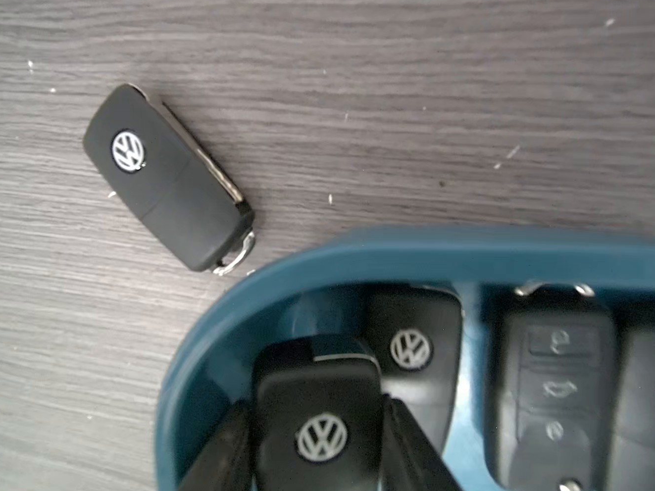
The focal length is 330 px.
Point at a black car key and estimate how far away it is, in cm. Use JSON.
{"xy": [319, 465], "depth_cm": 7.7}
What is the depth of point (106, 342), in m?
0.154
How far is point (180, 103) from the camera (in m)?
0.123
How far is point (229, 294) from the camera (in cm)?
6.7
